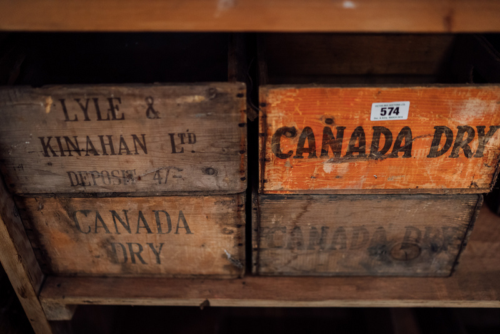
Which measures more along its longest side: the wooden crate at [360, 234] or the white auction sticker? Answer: The wooden crate.
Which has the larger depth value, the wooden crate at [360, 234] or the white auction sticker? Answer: The wooden crate.
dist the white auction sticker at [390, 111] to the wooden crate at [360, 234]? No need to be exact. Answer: 263 millimetres.
